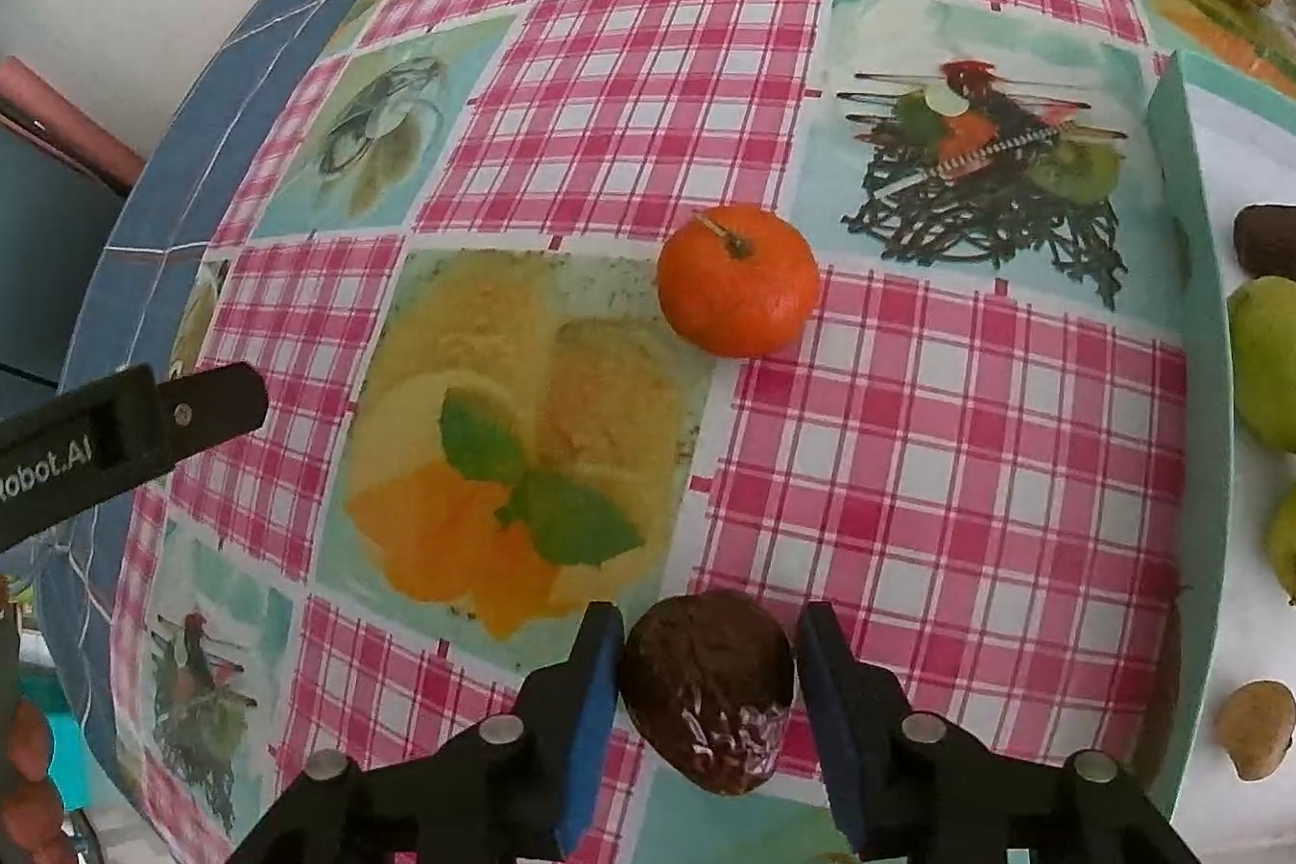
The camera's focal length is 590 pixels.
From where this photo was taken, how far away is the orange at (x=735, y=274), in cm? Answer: 11.9 centimeters.
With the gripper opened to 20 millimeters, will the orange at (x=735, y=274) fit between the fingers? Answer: No.
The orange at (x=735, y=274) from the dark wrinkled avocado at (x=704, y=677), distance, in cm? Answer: 8.1 centimeters.
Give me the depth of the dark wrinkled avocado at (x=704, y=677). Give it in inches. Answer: 4.1 inches.
